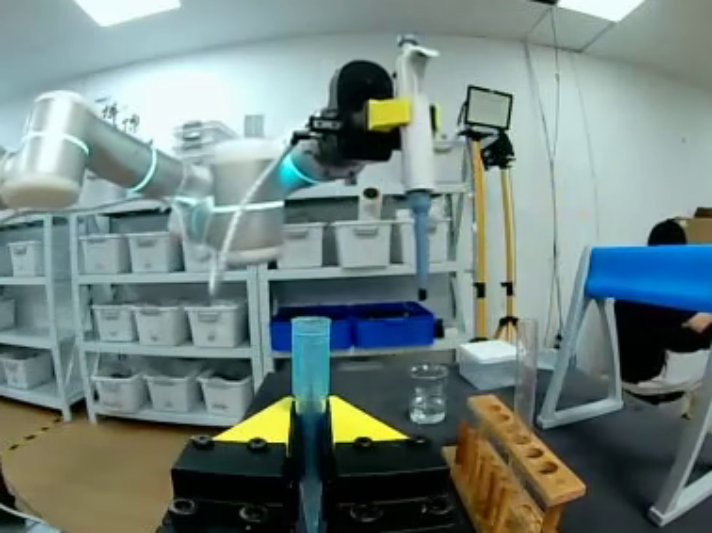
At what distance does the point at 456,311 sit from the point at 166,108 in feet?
8.19

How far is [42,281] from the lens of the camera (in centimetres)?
192.9

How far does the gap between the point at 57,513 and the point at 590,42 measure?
177.69 inches

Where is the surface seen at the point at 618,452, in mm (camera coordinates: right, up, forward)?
(357, -246, 400)

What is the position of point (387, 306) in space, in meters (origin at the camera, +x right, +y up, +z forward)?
(0.198, -0.249, 2.506)

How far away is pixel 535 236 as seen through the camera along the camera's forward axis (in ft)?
8.59

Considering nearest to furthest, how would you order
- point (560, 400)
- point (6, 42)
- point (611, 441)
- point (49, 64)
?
point (611, 441) < point (560, 400) < point (6, 42) < point (49, 64)

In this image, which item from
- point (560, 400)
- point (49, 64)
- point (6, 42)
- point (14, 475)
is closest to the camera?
point (560, 400)

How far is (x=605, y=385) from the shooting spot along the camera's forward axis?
641 millimetres

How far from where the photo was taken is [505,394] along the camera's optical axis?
0.69 meters

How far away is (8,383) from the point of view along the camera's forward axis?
6.630 ft

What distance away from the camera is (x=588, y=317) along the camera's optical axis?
263.9cm

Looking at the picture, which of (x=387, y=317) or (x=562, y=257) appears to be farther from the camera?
(x=562, y=257)

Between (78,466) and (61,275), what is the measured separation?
1.28m

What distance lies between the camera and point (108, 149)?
561 mm

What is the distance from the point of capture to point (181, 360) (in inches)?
89.06

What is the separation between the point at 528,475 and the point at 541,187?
272.8cm

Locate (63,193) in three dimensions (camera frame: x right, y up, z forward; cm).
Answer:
(-44.0, 11.1, 47.5)

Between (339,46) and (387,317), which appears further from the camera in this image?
(339,46)

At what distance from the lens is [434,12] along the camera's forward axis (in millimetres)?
2319

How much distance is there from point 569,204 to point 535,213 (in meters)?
0.33

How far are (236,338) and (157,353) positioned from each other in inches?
19.22
